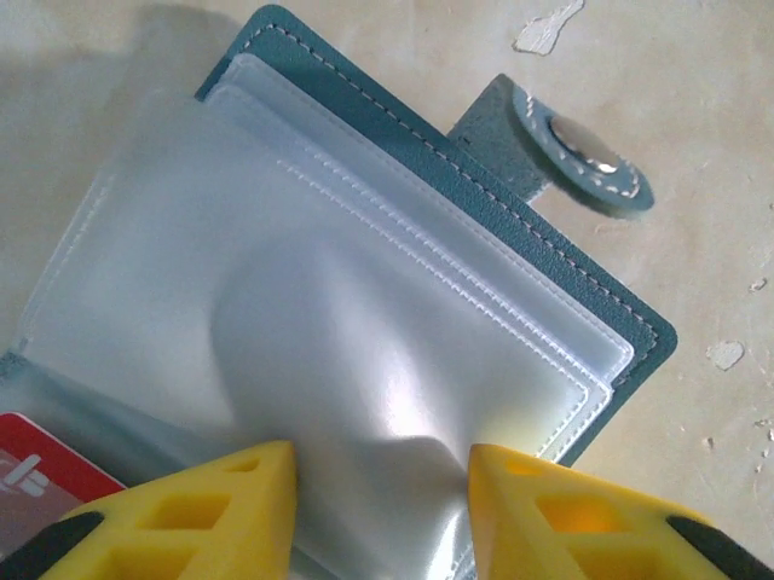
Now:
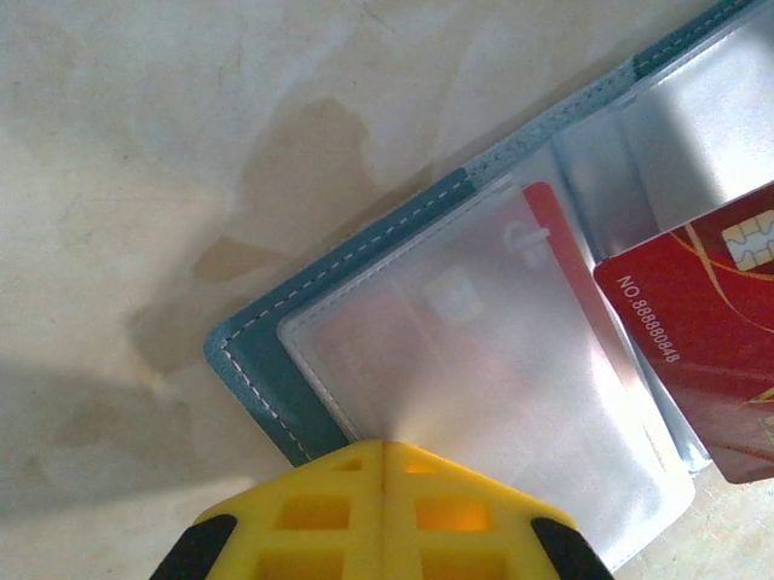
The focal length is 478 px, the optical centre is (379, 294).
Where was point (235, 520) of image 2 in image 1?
on the gripper
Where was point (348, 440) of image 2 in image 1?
moved
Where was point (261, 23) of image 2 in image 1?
out of view
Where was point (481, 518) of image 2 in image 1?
on the gripper
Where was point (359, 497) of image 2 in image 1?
on the gripper
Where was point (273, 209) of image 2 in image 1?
out of view
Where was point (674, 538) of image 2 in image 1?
out of view
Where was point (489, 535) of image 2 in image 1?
on the gripper
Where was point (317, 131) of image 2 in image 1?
out of view
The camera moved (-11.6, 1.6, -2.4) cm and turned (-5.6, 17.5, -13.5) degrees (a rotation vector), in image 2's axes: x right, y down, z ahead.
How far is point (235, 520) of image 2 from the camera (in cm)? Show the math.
Same point in image 1: it moves with the camera, so can't triangulate
Estimated depth ≈ 6.4 cm
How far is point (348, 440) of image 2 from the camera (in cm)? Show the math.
Same point in image 1: it moved, so can't triangulate
Estimated depth ≈ 9.3 cm
